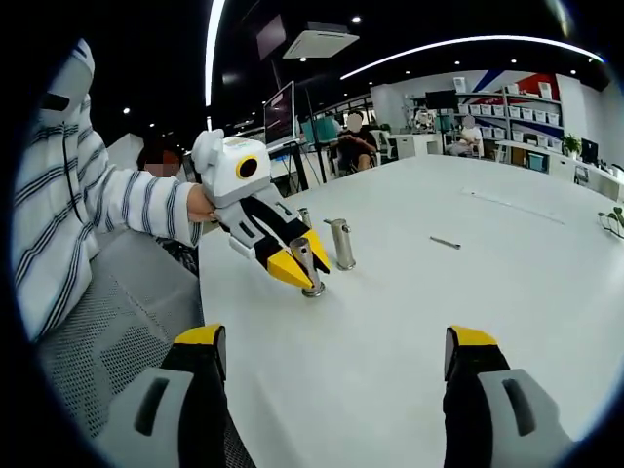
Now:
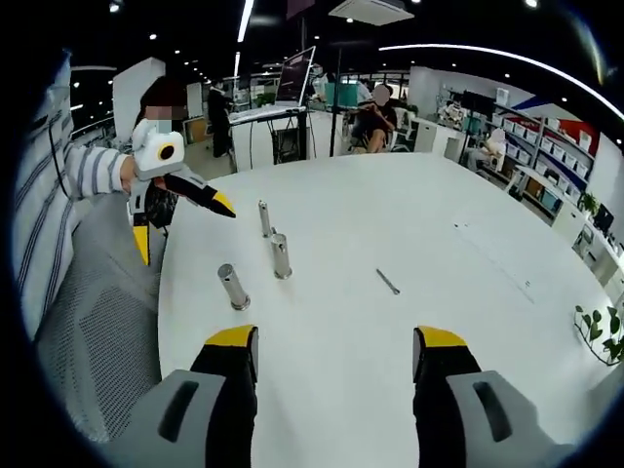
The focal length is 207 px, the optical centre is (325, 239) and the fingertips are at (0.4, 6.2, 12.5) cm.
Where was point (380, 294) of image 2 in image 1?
[444, 253]
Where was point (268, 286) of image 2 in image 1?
[336, 276]
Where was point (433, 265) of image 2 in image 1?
[472, 222]
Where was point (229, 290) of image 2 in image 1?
[306, 264]
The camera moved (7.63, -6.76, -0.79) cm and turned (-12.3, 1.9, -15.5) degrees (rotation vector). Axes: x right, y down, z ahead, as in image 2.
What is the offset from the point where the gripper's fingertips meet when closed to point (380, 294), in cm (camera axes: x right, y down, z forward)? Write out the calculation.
Same point in image 1: (444, 253)
Lens distortion: significant, but it mostly cancels in the depth
Corrected for the turn = (444, 253) rotated by (12.3, -1.9, 15.5) degrees = (432, 239)
Parallax in y = 239 - 294 = -55 px
Pixels from centre = 239 - 239 = 0 px
Depth = (focal length * move down - pixels from centre * move ahead) / parallax = (207 * (-6.76) - 0 * (-0.79)) / (-55) = (-1399.32 - 0) / (-55) = -1399.32 / (-55) = 25.4 cm
Right of the camera: about 7.2 cm
Down from the camera: about 7.1 cm
From the fingertips = (right, down, depth) - fingertips = (7.2, 7.1, 25.4) - (0.4, 6.2, 12.5) = (6.8, 0.9, 12.9) cm
If I closed now, would that point be between the fingertips? no
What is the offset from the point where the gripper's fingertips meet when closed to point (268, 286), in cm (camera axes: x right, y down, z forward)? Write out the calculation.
Same point in image 1: (336, 276)
Lens distortion: small
Corrected for the turn = (336, 276) rotated by (12.3, -1.9, 15.5) degrees = (325, 232)
Parallax in x = 325 - 268 = 57 px
Pixels from centre = 325 - 325 = 0 px
Depth = (focal length * move right - pixels from centre * move ahead) / parallax = (207 * 7.63 - 0 * (-0.79)) / 57 = (1579.41 - 0) / 57 = 1579.41 / 57 = 27.7 cm
Right of the camera: about -7.9 cm
Down from the camera: about 6.5 cm
From the fingertips = (right, down, depth) - fingertips = (-7.9, 6.5, 27.7) - (0.4, 6.2, 12.5) = (-8.3, 0.3, 15.2) cm
If I closed now, would that point be between the fingertips? no
